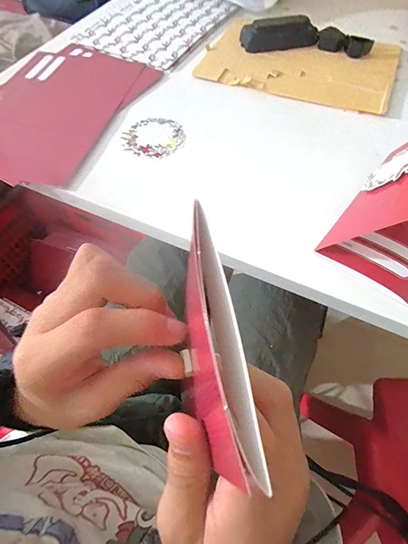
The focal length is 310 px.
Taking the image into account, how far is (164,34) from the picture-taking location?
48.7cm

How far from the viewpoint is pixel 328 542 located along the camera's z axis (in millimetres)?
353

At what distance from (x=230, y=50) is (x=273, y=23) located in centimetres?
7.1

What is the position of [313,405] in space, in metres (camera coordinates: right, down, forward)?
(0.215, 0.263, 0.610)

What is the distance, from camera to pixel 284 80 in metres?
0.42

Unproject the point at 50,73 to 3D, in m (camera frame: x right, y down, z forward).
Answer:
(-0.220, -0.285, 0.445)

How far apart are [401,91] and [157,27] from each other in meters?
0.38

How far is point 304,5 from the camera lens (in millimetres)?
546

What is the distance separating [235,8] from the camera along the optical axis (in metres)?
0.53

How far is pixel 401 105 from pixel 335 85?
0.285 ft

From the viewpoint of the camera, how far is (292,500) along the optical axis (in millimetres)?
124

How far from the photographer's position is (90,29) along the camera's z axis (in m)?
0.51

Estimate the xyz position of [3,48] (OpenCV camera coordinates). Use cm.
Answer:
(-45.4, -50.4, 70.1)

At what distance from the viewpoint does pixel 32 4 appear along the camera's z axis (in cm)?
86.7

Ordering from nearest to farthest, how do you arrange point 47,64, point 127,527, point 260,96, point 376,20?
point 127,527
point 260,96
point 47,64
point 376,20

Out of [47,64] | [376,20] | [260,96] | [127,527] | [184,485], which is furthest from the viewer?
[376,20]

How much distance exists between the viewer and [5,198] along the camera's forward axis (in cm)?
62.4

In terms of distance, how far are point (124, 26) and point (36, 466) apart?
2.013 feet

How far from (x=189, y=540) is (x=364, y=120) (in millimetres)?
437

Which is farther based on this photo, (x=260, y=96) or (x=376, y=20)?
(x=376, y=20)

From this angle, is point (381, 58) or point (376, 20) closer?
point (381, 58)

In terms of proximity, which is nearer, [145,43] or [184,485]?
[184,485]

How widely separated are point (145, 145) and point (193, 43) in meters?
0.23
